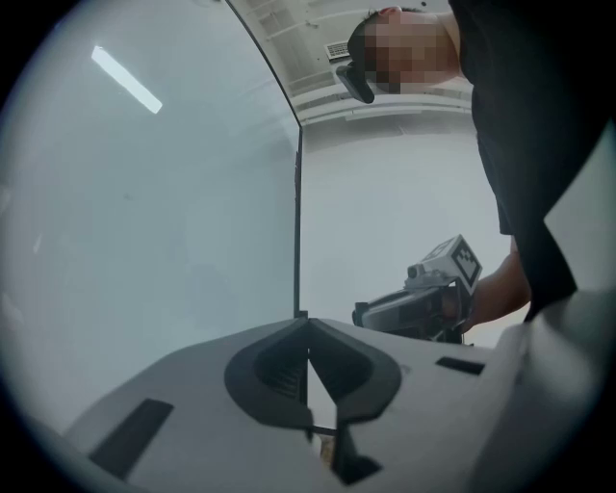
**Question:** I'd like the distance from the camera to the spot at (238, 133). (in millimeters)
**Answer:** 157 mm

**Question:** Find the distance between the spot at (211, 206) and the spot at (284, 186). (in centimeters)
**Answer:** 18.3 cm

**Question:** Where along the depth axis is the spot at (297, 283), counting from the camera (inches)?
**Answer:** 11.2 in

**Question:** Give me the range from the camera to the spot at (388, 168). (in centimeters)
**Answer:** 106.8 cm

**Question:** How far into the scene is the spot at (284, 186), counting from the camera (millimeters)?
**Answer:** 282 mm

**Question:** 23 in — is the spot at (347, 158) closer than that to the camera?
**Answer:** no

